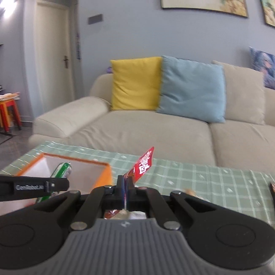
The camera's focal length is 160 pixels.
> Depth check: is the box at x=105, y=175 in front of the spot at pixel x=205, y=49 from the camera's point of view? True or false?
true
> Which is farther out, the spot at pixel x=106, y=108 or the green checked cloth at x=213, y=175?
spot at pixel x=106, y=108
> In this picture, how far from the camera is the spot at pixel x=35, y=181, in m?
0.120
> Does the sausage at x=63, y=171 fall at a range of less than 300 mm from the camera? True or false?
true
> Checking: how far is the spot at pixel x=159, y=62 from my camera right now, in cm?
100.5
